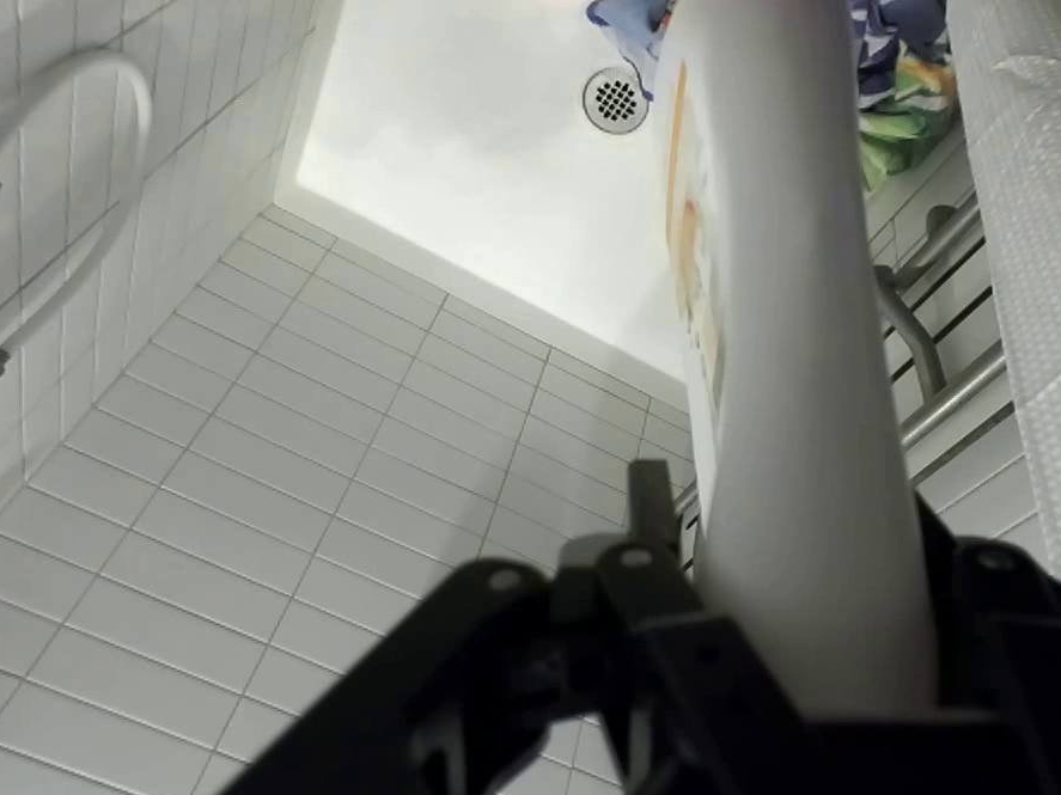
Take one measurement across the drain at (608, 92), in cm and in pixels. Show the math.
True span ≈ 11.4 cm
Edges: (601, 70), (623, 133)
Span in pixels = sqrt((623 - 601)^2 + (133 - 70)^2) = 67 px
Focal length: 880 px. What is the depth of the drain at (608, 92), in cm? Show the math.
Distance = focal length * true span / span in pixels = 880 * 11.4 / 67 = 149.7 cm
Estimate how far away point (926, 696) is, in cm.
12.0
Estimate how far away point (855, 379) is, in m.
0.139
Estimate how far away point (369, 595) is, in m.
1.302
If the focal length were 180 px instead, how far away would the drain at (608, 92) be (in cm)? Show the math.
Distance = focal length * true span / span in pixels = 180 * 11.4 / 67 = 30.6 cm
